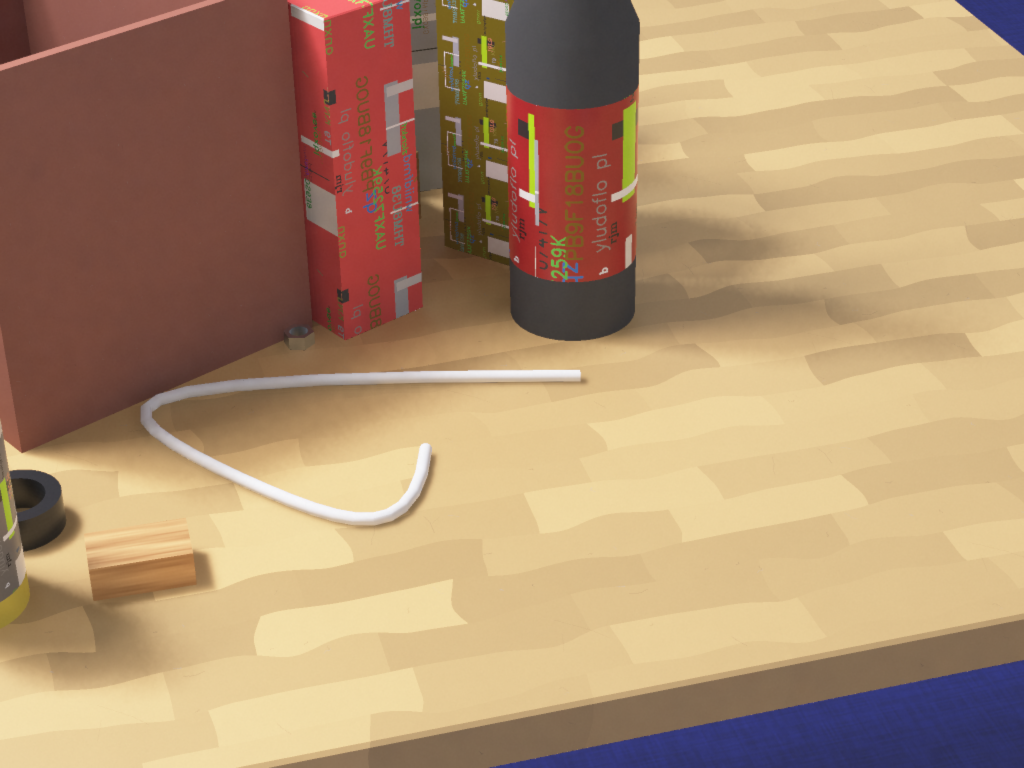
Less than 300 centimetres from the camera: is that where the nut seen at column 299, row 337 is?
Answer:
yes
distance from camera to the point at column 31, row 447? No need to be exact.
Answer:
The camera is 115 centimetres from the point at column 31, row 447.
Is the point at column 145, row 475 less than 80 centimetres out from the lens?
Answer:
no
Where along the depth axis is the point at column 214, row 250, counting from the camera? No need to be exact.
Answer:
The camera is 119 centimetres from the point at column 214, row 250.
